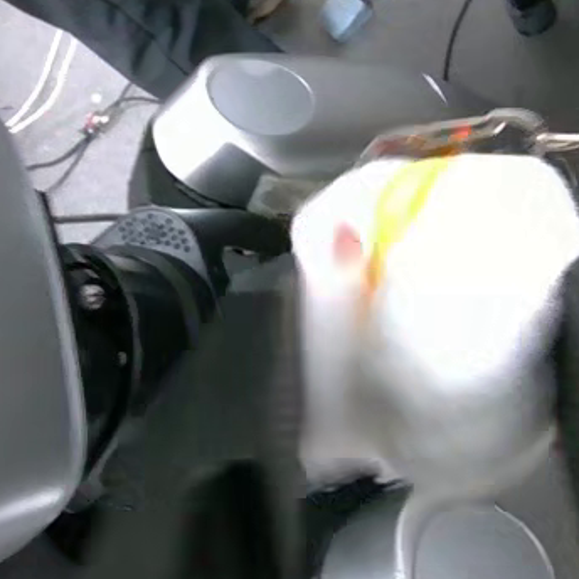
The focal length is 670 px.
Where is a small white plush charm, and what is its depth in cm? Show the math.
Location: (433, 261)
Edge pixels: (439, 159), (439, 492)
Size in pixels = 492 − 159 = 333 px
Physical size ≈ 4.5 cm
Depth = focal length × physical size ÷ size in pixels = 670 × 4.5 ÷ 333 = 9.1 cm
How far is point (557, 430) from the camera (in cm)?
8.4
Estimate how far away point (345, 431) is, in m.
0.086
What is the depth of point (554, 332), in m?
0.081
